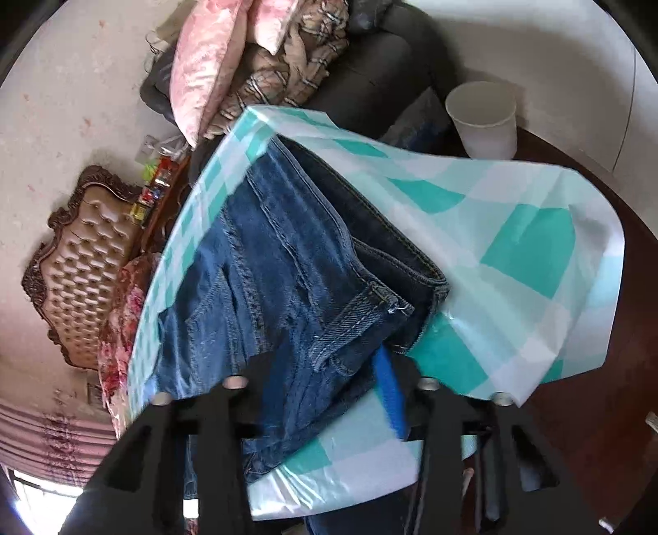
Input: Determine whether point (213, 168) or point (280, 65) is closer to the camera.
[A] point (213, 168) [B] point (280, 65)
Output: [A] point (213, 168)
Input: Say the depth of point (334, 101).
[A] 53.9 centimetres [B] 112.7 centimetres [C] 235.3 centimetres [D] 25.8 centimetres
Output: [A] 53.9 centimetres
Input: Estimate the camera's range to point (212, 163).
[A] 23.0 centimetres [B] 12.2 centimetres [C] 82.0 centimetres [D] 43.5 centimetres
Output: [D] 43.5 centimetres
